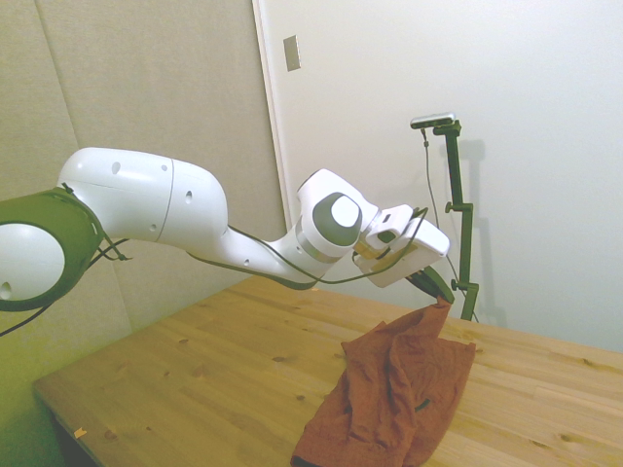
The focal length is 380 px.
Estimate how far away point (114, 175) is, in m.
0.42
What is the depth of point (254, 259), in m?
0.61
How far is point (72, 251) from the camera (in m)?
0.36
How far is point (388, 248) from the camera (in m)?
0.67
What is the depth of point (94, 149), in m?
0.44
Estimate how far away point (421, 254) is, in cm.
64.3
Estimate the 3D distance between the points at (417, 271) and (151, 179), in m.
0.47
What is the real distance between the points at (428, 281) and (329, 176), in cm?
26.2
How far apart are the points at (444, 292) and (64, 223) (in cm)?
59.1
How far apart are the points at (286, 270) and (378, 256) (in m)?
0.17
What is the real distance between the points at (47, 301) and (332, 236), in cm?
35.4
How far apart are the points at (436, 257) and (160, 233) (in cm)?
42.5
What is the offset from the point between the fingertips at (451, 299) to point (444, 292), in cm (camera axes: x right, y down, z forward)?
-1.9, -1.5, -1.8
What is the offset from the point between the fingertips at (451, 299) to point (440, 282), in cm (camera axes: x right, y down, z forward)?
-2.6, -3.3, -1.7
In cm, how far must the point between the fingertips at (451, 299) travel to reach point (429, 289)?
4.6
